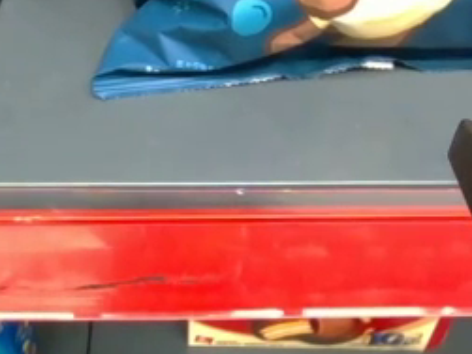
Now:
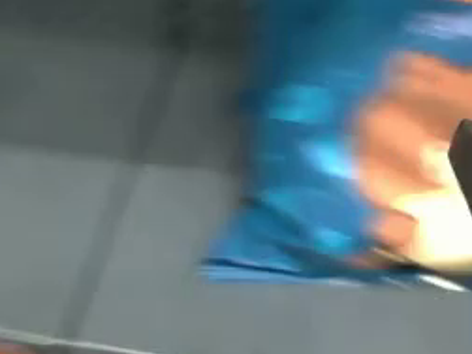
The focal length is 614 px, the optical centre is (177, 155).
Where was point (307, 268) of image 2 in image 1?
[222, 62]
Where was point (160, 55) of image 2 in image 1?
out of view
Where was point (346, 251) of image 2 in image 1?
[272, 26]
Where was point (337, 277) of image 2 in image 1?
[259, 71]
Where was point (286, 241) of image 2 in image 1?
[195, 28]
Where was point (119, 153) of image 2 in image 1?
out of view
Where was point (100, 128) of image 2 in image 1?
out of view
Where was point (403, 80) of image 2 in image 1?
out of view
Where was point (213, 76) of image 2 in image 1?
out of view
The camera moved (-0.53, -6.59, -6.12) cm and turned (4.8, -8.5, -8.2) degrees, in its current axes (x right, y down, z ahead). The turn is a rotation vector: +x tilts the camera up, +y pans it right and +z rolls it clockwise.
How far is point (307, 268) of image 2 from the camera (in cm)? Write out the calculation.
Same point in image 1: (222, 62)
Lens distortion: small
Without the rotation = (222, 62) rotated by (-4.8, 8.5, 8.2) degrees = (324, 126)
Disparity in y = 126 - 268 = -142 px
Pixels from centre = 126 - 155 = -29 px
Depth = (focal length * move down - pixels from centre * move ahead) / disparity = (614 * (-6.59) - (-29) * (-6.12)) / (-142) = (-4046.26 - 177.48) / (-142) = -4223.74 / (-142) = 29.7 cm
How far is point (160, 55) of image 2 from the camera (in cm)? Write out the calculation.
Same point in image 1: out of view, so can't triangulate
Depth ~ 47.6 cm
